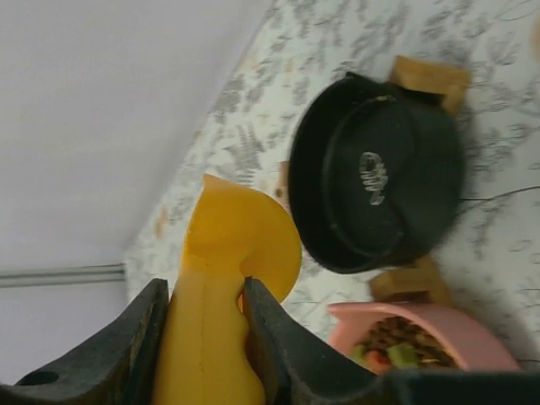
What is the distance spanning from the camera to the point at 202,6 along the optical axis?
500 mm

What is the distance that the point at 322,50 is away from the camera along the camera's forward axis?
428 mm

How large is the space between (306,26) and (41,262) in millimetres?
740

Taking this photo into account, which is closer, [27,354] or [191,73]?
[191,73]

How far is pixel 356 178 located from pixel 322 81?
0.388ft

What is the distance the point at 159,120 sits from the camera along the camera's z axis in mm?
640

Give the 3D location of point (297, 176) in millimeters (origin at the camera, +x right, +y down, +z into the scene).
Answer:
(19, -19, 369)

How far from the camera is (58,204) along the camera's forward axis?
748mm

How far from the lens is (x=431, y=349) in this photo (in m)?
0.281

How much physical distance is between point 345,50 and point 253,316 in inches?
13.11

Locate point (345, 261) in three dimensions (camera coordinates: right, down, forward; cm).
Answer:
(5.0, 4.0, 33.0)

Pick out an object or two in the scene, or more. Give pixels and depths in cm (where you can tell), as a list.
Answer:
- scoop (221, 292): 13.0 cm
- black bowl (380, 183)

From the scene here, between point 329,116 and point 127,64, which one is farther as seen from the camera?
point 127,64

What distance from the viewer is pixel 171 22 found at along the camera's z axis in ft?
1.660

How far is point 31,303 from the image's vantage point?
93.1cm

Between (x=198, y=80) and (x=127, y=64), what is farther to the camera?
(x=198, y=80)

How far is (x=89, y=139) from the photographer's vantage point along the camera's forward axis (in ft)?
2.071

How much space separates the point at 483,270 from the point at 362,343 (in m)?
0.086
